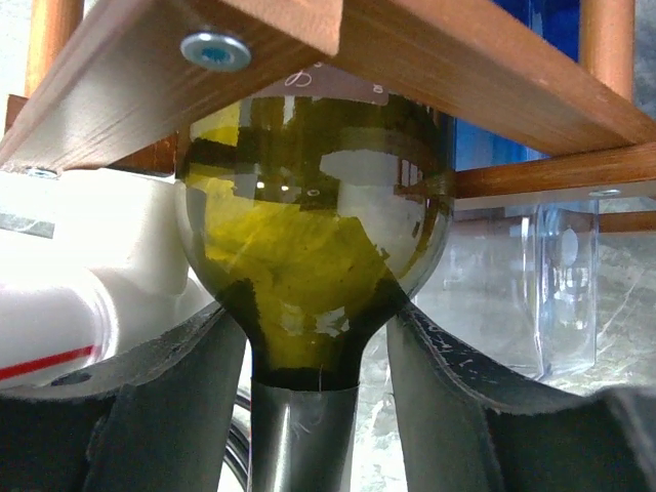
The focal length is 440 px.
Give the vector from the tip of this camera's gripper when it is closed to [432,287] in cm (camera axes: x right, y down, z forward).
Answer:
(6.5, 0.6, 11.2)

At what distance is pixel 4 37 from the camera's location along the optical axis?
0.998ft

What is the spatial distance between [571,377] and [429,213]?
20.4 centimetres

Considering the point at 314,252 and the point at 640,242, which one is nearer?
the point at 314,252

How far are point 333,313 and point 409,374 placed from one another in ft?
0.08

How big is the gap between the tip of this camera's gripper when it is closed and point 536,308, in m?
0.09

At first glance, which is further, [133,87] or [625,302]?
[625,302]

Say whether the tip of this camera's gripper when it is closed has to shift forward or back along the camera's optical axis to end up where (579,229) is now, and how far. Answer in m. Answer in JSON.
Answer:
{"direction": "forward", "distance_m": 0.036}

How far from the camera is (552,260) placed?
17.4 centimetres

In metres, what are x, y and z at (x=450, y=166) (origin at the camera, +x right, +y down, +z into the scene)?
(0.033, -0.021, 0.118)

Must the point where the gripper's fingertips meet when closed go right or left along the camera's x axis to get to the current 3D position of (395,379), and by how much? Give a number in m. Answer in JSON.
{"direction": "right", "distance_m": 0.023}

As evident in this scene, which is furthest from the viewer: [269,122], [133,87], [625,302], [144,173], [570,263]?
[625,302]

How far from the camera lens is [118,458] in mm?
61

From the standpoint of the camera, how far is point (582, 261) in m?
0.19

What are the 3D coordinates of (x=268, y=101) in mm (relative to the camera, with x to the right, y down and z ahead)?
(-13, -31, 97)

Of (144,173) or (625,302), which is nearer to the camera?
(144,173)

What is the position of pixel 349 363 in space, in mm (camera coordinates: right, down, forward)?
(6, 31, 117)

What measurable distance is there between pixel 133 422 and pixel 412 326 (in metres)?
0.07

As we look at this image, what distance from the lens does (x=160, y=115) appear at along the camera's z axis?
0.07 m

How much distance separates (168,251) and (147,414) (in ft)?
0.20

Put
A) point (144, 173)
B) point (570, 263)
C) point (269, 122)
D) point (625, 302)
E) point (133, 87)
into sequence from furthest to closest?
1. point (625, 302)
2. point (570, 263)
3. point (144, 173)
4. point (269, 122)
5. point (133, 87)

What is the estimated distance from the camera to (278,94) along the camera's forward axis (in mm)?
96

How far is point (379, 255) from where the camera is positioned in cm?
10.8

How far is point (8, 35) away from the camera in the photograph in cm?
30.4

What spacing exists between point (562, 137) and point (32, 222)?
0.32 m

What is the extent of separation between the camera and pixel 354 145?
3.89 inches

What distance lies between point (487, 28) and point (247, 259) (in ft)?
0.23
